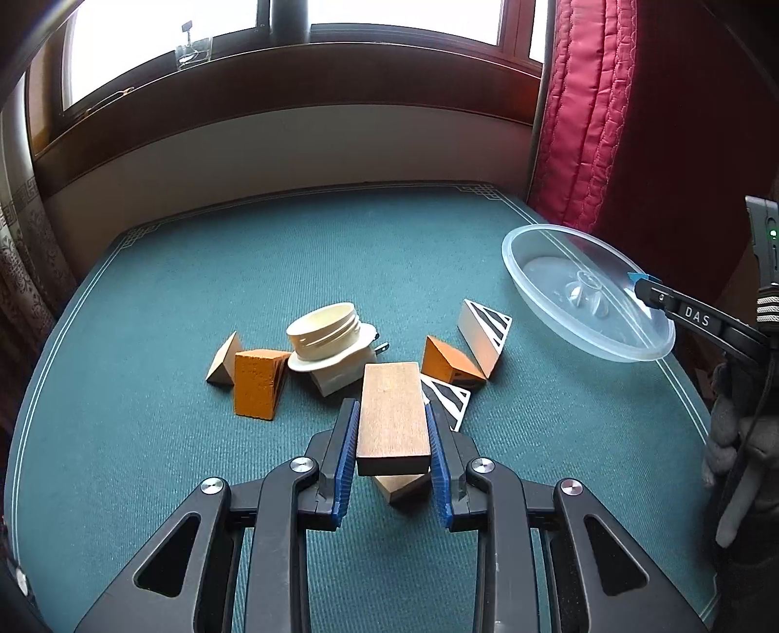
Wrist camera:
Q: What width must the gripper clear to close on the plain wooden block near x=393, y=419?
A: 2.6 cm
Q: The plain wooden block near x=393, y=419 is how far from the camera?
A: 11.4 cm
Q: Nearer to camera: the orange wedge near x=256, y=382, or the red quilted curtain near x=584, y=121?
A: the orange wedge
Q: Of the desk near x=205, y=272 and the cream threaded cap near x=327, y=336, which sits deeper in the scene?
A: the desk
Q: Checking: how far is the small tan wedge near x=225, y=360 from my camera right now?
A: 18.5 cm
